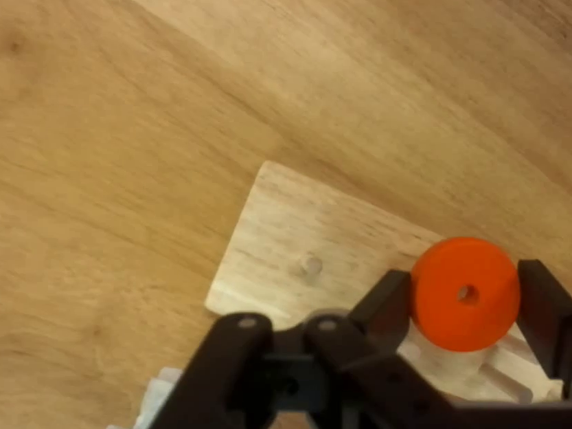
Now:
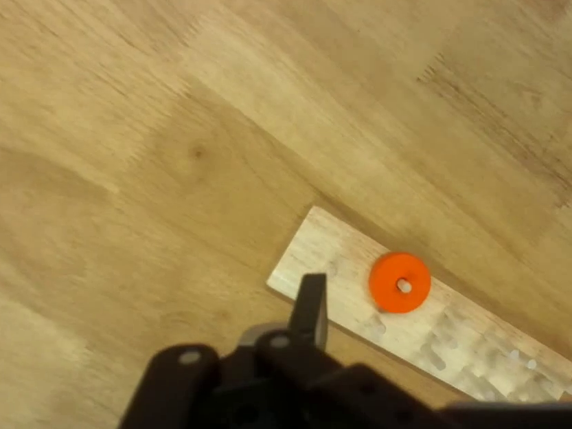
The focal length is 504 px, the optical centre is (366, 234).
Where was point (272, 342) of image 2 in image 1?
on the gripper
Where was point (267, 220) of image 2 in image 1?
[156, 158]
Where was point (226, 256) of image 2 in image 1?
[88, 227]
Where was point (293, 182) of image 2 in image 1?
[195, 90]
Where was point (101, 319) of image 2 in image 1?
out of view
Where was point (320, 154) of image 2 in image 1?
[236, 40]
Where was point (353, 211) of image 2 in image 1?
[306, 134]
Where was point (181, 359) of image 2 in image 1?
on the gripper
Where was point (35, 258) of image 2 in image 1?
out of view
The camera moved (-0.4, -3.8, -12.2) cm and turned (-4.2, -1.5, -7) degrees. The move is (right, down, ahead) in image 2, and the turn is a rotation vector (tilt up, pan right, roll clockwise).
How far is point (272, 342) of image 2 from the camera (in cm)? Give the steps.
Same point in image 1: it moves with the camera, so can't triangulate
Estimated depth ≈ 11.4 cm
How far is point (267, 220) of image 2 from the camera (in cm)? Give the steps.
Same point in image 1: (156, 158)
Lens distortion: small
With the camera's turn undone = (156, 158) rotated by (4.2, 1.5, 7) degrees = (181, 96)
Disparity in y = 96 - 220 = -124 px
Pixels from centre = 96 - 234 = -138 px
Depth = (focal length · move down - pixels from centre · move ahead) / disparity = (504 · (-3.8) - (-138) · (-12.2)) / (-124) = (-1915.2 - 1683.6) / (-124) = -3598.8 / (-124) = 29.0 cm
